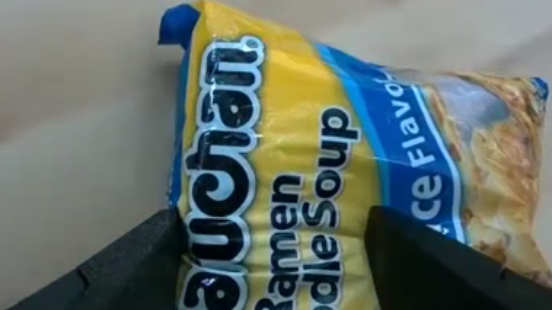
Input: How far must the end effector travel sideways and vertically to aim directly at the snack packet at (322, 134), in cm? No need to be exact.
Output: 1 cm to the right / 2 cm up
